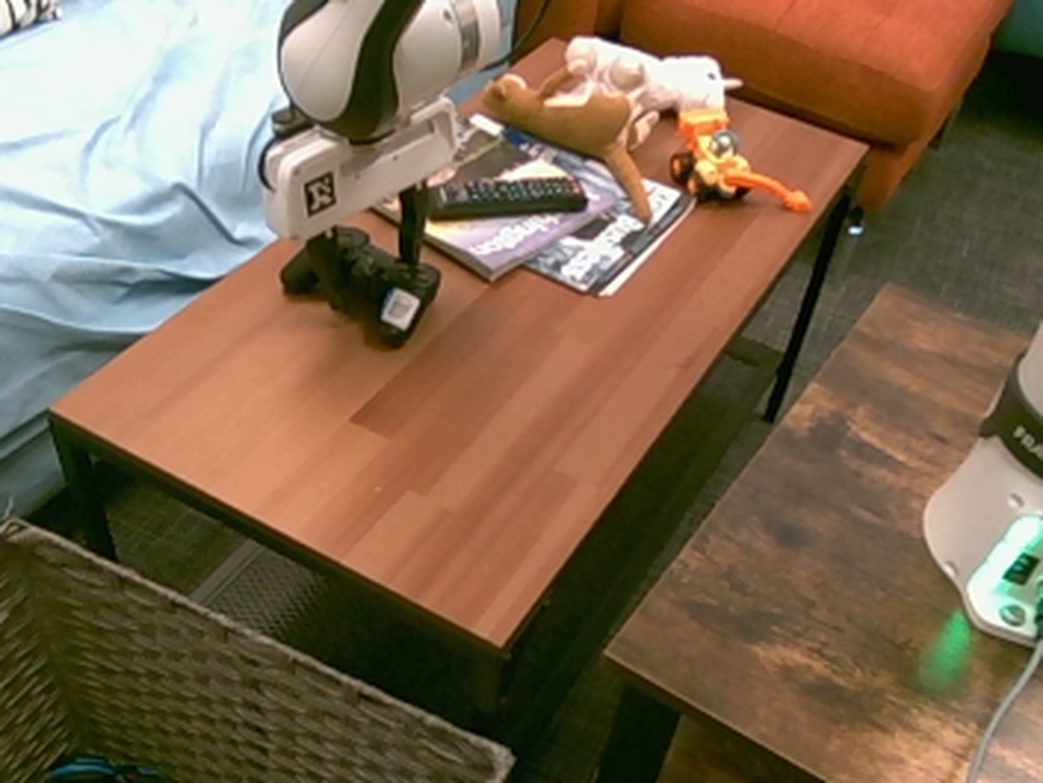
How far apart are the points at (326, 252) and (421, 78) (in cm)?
23.6
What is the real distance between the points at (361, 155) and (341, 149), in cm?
2.7
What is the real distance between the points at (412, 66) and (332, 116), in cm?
6.5
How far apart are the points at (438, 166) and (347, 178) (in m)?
0.108
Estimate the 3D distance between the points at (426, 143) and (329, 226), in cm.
12.1
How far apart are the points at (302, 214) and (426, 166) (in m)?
0.141
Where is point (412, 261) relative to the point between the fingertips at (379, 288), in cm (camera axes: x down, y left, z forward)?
-2.7, -3.0, 0.9
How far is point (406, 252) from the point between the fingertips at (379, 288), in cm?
4.4
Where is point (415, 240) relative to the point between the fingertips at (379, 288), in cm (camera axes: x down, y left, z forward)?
-4.2, -3.5, -1.2
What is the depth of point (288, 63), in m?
0.807
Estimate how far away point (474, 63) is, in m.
0.866
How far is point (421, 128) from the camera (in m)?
1.021
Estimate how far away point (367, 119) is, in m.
0.807
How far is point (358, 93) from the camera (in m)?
0.790
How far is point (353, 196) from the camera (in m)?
0.997
